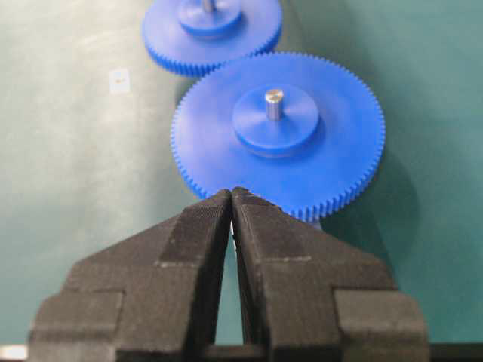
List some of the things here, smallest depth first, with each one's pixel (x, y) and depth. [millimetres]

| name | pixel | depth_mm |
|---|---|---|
| blue plastic gear | [327, 147] | 335 |
| blue plastic gear | [183, 38] | 412 |

